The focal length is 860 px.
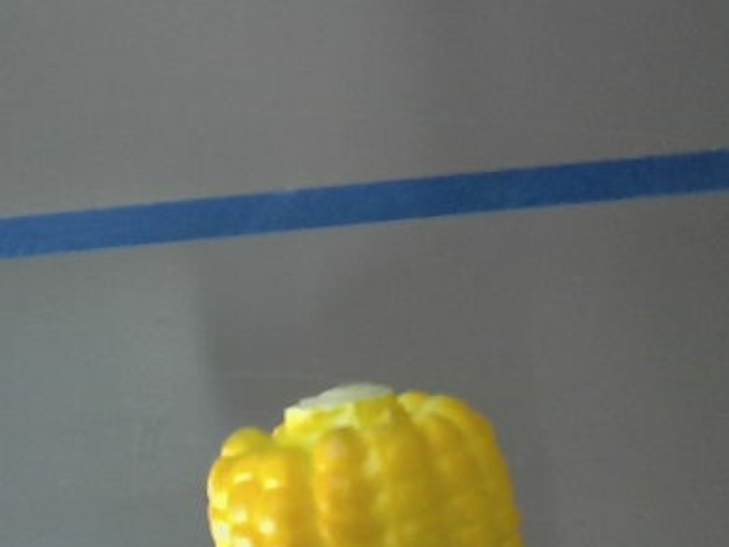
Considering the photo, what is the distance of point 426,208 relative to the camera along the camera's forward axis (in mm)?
208

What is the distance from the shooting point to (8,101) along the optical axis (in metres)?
0.200

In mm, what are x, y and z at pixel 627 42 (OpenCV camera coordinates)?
(62, -55, 210)

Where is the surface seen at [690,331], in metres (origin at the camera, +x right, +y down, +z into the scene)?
(0.079, 0.014, 0.214)

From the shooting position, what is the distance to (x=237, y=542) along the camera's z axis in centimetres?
12.7

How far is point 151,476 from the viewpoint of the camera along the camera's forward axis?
20.7 cm

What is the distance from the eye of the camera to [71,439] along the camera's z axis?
20.5 cm

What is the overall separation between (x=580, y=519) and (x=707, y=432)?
0.038 metres

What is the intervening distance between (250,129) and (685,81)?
10.4 cm

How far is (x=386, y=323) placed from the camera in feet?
0.686

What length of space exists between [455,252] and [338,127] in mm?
41

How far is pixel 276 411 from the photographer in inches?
8.19

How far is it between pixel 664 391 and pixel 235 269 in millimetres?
108

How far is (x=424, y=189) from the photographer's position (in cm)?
20.7

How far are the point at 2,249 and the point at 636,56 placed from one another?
6.20 inches

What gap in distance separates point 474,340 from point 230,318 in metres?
0.059

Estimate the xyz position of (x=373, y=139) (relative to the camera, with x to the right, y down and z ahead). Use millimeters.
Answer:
(2, -32, 206)

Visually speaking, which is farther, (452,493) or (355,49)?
(355,49)

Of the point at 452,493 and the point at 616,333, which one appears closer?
the point at 452,493

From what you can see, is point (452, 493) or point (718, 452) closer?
point (452, 493)

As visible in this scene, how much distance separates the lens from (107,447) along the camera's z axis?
0.675 ft
